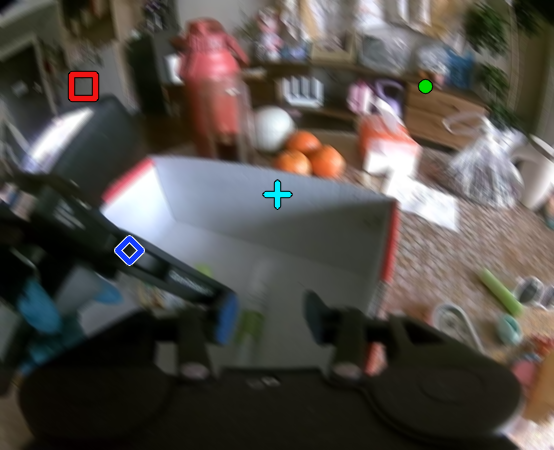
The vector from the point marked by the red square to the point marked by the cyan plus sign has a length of 154 inches.
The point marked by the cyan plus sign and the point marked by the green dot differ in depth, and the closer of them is the point marked by the cyan plus sign.
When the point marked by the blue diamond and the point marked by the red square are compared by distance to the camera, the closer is the point marked by the blue diamond.
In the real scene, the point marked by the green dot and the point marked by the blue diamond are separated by 61 inches, point to point.
